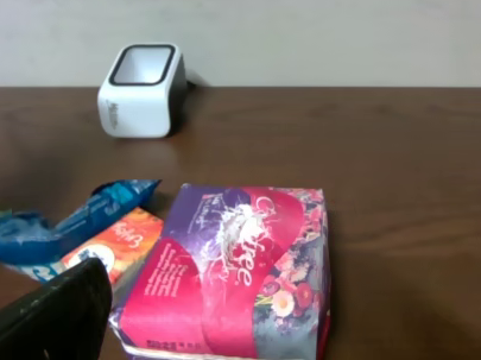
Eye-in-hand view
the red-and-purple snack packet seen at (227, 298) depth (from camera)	21.8 centimeters.
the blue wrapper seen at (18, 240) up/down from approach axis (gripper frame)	10.4 centimeters down.
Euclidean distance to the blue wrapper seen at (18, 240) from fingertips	26.6 centimeters.
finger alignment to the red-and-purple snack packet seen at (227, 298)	3.8 centimeters to the left / 9.9 centimeters down.
